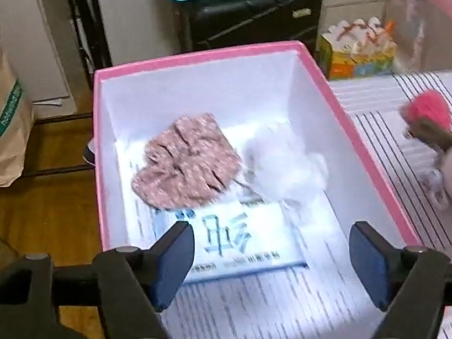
grip width for the pink floral cloth (centimetres): 10.0
the pink floral cloth-the black suitcase closer to camera: pink floral cloth
d(the black suitcase at (x=280, y=10), the pink floral cloth at (x=191, y=168)) (centimetres): 65.8
